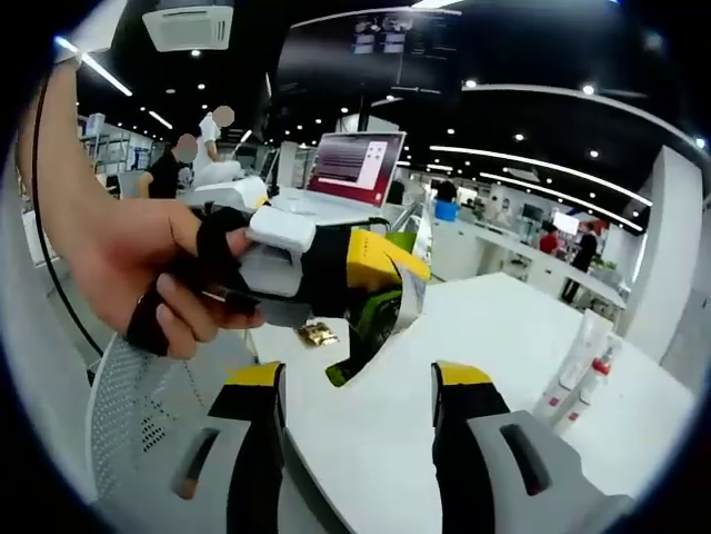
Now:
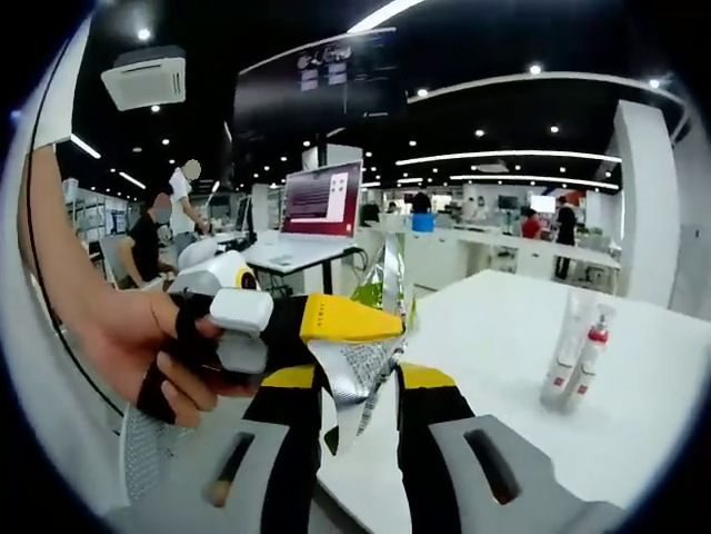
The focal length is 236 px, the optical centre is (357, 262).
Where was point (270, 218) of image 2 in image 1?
[294, 177]
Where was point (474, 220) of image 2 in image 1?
[496, 221]
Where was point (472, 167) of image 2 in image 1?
[504, 169]
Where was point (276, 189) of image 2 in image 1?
[305, 149]
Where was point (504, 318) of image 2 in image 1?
[511, 325]
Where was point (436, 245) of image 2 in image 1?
[454, 236]
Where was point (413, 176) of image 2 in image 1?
[444, 164]
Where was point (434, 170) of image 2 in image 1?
[467, 163]
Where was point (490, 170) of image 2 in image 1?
[521, 176]
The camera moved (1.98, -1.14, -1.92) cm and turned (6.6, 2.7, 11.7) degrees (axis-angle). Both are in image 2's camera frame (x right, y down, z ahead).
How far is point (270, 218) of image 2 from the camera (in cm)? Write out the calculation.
In image 1: (294, 177)
Lens distortion: too large to triangulate
Estimated depth: about 535.3 cm
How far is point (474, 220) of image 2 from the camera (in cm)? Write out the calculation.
In image 1: (496, 221)
Lens distortion: too large to triangulate
Estimated depth: about 515.4 cm
